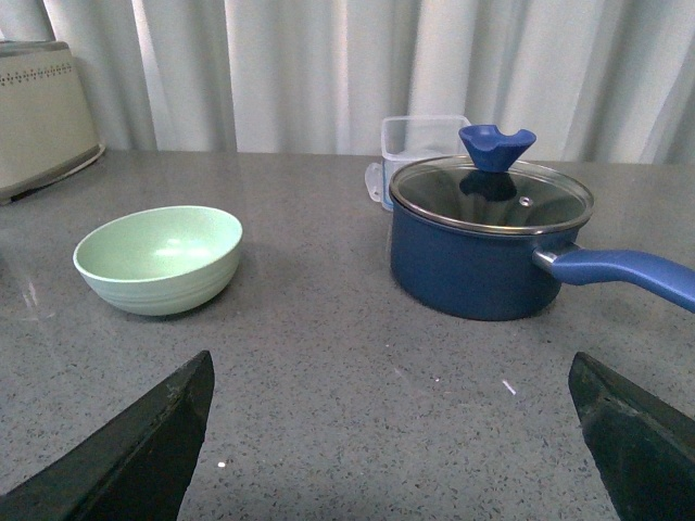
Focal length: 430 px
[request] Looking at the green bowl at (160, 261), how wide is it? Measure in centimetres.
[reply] about 11.7cm
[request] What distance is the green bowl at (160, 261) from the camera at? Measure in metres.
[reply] about 0.423m
